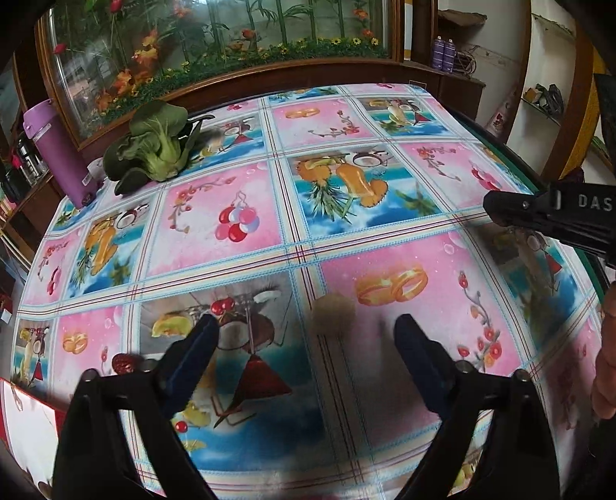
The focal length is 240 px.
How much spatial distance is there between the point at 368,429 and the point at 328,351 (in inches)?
2.12

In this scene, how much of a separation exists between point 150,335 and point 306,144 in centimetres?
26.2

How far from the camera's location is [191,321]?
14.6cm

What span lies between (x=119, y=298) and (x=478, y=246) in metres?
0.316

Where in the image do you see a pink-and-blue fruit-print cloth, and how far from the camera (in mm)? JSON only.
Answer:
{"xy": [238, 200], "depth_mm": 215}

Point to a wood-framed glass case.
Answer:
(215,42)

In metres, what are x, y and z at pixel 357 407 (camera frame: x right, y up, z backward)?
(0.029, -0.085, -0.109)

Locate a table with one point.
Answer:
(500, 146)

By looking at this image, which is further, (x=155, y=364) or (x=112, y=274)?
(x=112, y=274)

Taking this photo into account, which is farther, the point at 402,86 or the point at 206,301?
the point at 402,86

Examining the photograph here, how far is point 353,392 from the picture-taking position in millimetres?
114

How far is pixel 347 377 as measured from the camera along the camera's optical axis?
0.393ft

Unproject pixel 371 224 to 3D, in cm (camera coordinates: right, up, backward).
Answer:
(5.3, 2.3, -18.5)

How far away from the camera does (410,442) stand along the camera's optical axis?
91 millimetres

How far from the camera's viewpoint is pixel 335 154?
9.91 inches

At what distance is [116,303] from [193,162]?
0.672 ft

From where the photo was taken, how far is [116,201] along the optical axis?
0.250 metres

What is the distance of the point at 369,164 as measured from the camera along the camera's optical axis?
236 millimetres

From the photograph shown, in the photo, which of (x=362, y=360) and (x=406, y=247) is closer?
(x=362, y=360)

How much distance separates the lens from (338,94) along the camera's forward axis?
0.344m
